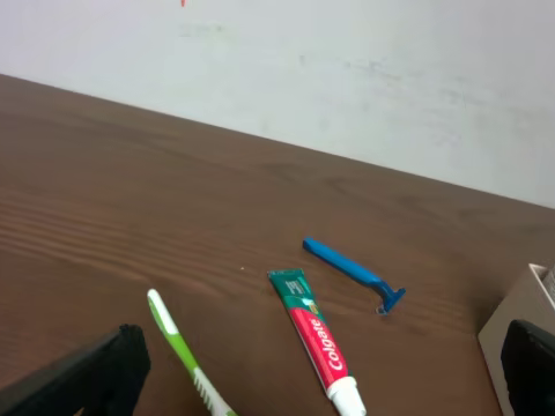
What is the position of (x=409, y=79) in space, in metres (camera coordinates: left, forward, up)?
(-0.194, 0.533, 0.189)

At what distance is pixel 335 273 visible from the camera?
37.2cm

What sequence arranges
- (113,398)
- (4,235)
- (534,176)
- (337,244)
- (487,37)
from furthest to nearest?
(534,176) → (487,37) → (337,244) → (4,235) → (113,398)

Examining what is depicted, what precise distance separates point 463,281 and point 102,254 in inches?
14.27

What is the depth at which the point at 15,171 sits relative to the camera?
416 mm

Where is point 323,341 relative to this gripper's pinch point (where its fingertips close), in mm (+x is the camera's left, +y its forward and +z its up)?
(-26, 184, -66)

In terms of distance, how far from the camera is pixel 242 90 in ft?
1.901

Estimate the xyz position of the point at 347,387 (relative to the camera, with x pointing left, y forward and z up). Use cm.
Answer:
(-4.7, 24.8, -12.1)

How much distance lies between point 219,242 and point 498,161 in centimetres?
47.7

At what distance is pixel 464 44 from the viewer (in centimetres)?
49.7

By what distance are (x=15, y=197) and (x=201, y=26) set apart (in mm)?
324

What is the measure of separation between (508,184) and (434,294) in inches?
13.66

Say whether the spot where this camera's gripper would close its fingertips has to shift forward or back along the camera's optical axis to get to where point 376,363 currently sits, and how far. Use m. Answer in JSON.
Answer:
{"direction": "forward", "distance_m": 0.195}

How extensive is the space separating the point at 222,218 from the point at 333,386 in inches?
8.58

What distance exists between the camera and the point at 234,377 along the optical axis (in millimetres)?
262

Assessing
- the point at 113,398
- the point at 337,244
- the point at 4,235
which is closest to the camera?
the point at 113,398

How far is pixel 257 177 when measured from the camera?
0.502 metres

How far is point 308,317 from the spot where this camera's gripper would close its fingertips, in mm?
210

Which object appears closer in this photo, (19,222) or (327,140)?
(19,222)

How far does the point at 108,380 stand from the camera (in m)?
0.083

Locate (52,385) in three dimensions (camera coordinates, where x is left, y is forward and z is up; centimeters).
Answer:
(3.8, 6.8, -3.0)

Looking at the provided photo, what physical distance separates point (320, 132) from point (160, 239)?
32.7 centimetres

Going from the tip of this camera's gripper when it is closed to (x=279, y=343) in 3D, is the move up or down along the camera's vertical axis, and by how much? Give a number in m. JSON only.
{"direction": "down", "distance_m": 0.071}

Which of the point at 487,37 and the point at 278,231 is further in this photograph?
the point at 487,37

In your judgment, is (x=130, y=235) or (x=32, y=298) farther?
(x=130, y=235)

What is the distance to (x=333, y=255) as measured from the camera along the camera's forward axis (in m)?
0.374

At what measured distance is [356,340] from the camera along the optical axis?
0.306m
